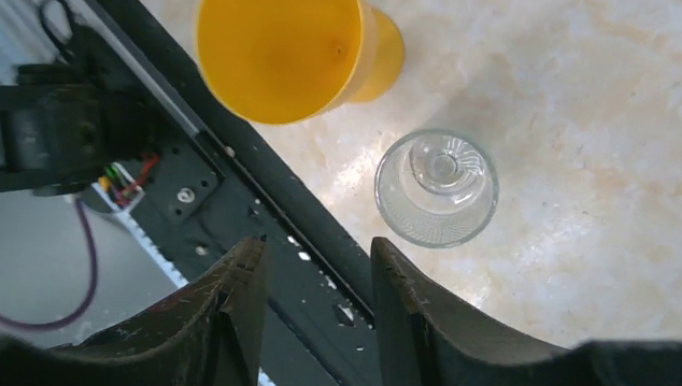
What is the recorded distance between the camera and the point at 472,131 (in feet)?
1.160

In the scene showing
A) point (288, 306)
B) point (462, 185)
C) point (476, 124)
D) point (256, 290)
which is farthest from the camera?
point (288, 306)

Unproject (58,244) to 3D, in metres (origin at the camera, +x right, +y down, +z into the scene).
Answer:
(-0.299, 0.055, 0.483)

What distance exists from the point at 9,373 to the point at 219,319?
0.053 meters

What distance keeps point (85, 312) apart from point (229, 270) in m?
0.471

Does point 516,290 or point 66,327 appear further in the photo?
point 66,327

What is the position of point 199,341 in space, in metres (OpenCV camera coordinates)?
(-0.022, 0.023, 0.072)

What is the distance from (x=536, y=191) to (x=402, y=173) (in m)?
0.117

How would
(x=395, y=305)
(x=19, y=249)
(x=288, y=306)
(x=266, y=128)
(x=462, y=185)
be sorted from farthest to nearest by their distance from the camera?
(x=19, y=249), (x=288, y=306), (x=266, y=128), (x=462, y=185), (x=395, y=305)

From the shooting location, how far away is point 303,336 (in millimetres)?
427

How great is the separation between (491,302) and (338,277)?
0.423ft

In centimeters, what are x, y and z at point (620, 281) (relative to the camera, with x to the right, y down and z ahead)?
(20.8, 6.6, 35.1)

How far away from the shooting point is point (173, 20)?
39.8 centimetres

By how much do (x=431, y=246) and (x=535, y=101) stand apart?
0.500ft

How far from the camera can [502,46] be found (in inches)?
13.23

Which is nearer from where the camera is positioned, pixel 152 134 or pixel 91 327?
pixel 152 134

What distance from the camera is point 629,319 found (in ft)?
1.167

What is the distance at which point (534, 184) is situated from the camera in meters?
0.352

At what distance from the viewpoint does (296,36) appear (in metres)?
0.278

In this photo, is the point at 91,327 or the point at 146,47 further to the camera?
the point at 91,327

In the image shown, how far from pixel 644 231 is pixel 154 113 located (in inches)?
15.92

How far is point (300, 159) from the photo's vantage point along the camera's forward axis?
395 millimetres

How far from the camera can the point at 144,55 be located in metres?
0.419
